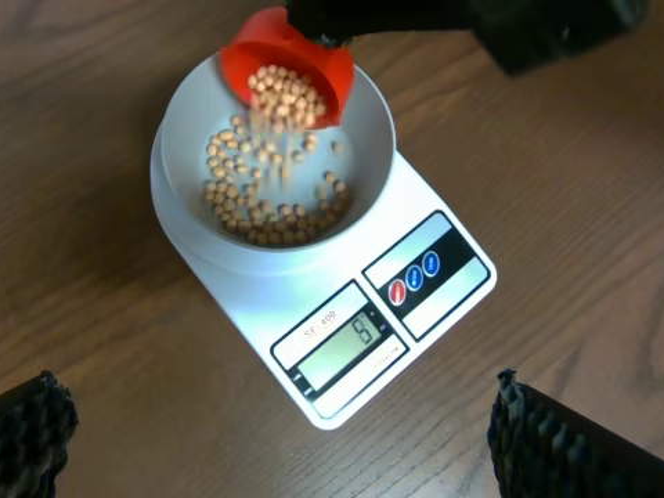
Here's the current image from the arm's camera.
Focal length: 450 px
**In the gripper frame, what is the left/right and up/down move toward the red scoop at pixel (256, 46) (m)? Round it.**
To line the gripper up with the red scoop at pixel (256, 46) in its own frame, it should move 0.01 m to the left and 0.07 m up.

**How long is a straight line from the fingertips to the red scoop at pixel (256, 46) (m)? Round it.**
Around 0.16 m to the red scoop at pixel (256, 46).

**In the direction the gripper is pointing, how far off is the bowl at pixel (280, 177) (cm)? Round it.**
Looks like 19 cm.

